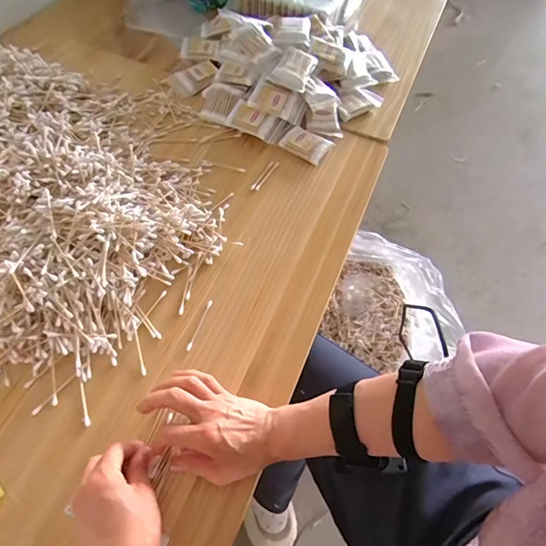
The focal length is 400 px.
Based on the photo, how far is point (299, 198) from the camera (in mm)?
662

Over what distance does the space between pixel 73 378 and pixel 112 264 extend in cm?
14.6

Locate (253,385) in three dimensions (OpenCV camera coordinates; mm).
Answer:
(-23, 137, 486)

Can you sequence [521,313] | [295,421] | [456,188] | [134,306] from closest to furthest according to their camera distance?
[295,421]
[134,306]
[521,313]
[456,188]

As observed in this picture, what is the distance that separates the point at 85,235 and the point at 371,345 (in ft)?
2.363

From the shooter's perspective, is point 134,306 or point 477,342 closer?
point 477,342

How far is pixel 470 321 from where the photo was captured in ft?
3.837

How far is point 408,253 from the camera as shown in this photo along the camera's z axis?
3.370 ft

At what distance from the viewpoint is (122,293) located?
0.526m

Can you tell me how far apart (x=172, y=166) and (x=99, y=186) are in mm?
131

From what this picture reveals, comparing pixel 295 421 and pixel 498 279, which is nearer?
pixel 295 421

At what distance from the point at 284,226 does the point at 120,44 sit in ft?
2.635

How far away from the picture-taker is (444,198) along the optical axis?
1.413 meters

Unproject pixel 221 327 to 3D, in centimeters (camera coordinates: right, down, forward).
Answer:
(-6.7, 7.1, 52.5)

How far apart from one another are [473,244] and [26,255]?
1287mm

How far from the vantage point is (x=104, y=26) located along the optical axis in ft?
3.365

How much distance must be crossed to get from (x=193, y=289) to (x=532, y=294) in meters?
1.156

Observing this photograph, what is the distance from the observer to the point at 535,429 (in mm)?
277

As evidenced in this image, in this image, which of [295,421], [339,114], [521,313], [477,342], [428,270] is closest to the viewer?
[477,342]

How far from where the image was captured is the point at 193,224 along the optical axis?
600 millimetres

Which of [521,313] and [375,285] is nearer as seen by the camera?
[375,285]

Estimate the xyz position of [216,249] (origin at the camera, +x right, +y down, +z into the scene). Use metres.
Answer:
(-0.084, -0.034, 0.589)

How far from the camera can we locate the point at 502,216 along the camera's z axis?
1397 mm
